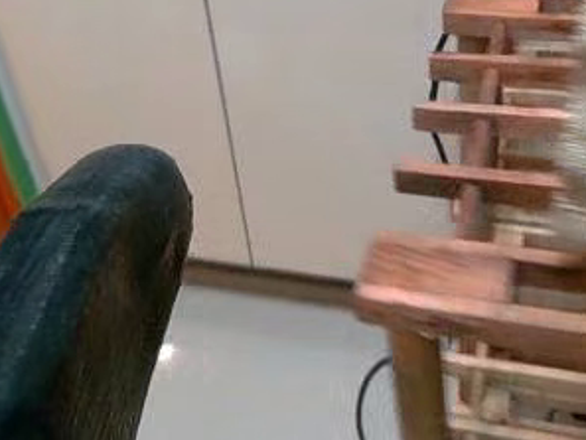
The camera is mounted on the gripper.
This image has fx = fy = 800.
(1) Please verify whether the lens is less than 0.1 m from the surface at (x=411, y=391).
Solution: No.
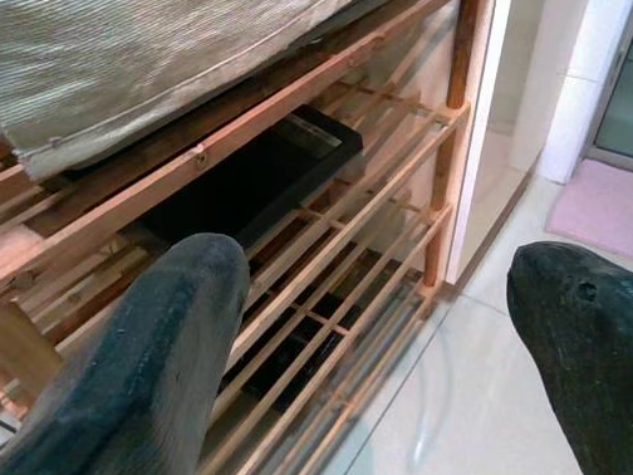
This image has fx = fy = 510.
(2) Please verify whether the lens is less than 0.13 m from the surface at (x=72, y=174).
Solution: No.
